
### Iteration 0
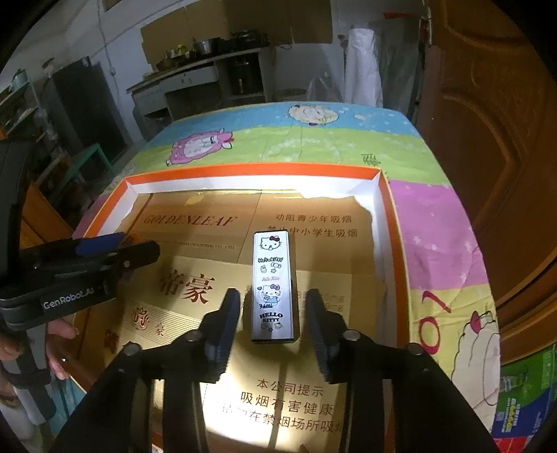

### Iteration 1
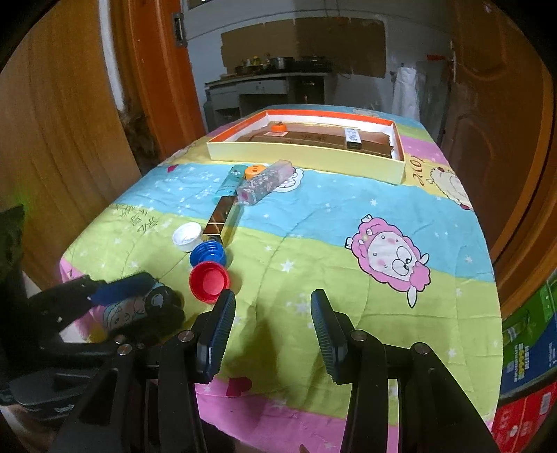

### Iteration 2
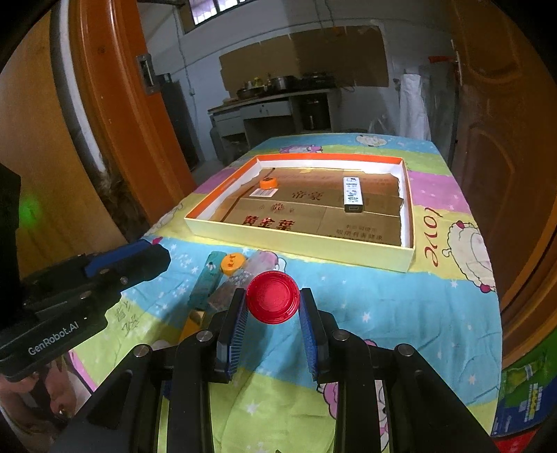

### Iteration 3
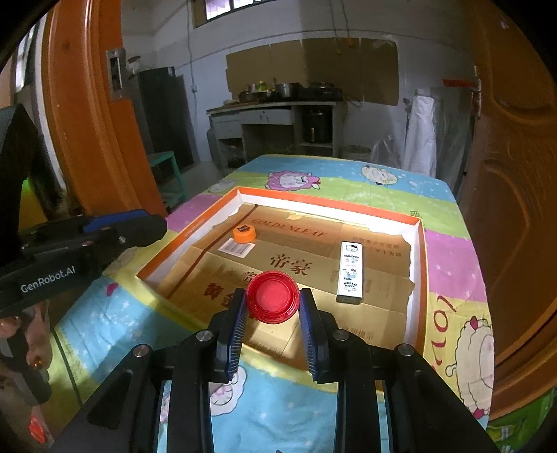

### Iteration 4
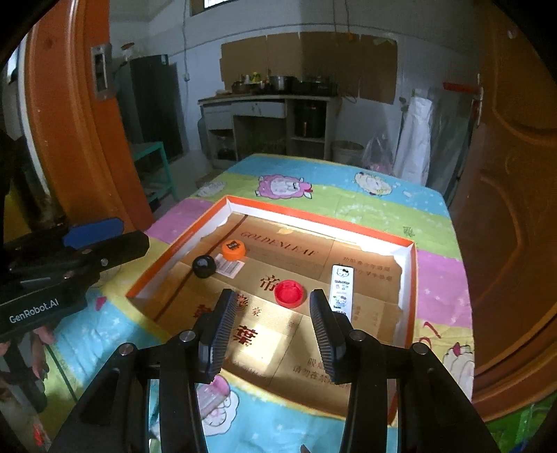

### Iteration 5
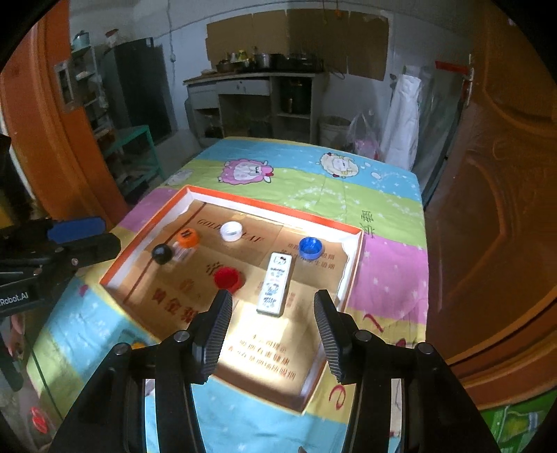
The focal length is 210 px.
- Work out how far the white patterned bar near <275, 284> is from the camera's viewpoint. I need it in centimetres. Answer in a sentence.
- The distance from the camera to the white patterned bar near <275, 284> is 23.7 cm.
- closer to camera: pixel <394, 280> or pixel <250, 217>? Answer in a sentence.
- The nearer to the camera, of pixel <394, 280> and pixel <250, 217>, is pixel <394, 280>.
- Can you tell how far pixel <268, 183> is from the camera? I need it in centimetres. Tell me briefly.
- The image puts pixel <268, 183> at a depth of 39.8 cm.
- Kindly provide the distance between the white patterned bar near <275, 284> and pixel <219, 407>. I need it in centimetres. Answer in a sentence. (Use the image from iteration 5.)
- The distance from the white patterned bar near <275, 284> to pixel <219, 407> is 15.0 cm.
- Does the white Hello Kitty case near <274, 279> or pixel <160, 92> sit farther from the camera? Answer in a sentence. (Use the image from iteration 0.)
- As for the white Hello Kitty case near <274, 279> and pixel <160, 92>, the farther away is pixel <160, 92>.
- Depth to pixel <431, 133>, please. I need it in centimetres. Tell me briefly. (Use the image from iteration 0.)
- In camera coordinates, pixel <431, 133> has a depth of 61.1 cm.
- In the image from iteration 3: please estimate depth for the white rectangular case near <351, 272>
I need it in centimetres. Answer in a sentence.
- The camera is separated from the white rectangular case near <351, 272> by 21.2 cm.
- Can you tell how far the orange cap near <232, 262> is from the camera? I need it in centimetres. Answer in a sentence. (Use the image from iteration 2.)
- The orange cap near <232, 262> appears at a camera distance of 23.9 cm.
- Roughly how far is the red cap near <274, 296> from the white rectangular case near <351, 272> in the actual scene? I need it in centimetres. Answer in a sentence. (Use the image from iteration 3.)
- The distance of the red cap near <274, 296> from the white rectangular case near <351, 272> is about 12.5 cm.
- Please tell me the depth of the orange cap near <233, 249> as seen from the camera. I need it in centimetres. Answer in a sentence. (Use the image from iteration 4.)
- The image puts the orange cap near <233, 249> at a depth of 27.0 cm.
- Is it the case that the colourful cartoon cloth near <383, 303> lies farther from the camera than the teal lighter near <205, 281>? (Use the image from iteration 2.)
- Nope.
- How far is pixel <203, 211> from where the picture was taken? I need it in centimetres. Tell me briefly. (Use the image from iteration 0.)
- The range from the camera to pixel <203, 211> is 20.4 cm.
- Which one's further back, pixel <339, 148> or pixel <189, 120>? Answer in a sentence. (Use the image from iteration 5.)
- In terms of distance to the camera, between pixel <339, 148> and pixel <189, 120> the larger belongs to pixel <189, 120>.
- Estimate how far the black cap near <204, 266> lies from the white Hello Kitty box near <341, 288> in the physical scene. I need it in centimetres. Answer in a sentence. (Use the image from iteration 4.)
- Taking depth into account, the white Hello Kitty box near <341, 288> and the black cap near <204, 266> are 16.1 cm apart.
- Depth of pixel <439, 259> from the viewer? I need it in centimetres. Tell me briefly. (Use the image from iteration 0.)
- The distance between the lens and pixel <439, 259> is 14.3 cm.
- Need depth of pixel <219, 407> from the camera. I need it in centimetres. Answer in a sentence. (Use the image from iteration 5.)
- Relative to the camera, pixel <219, 407> sits at a depth of 16.1 cm.
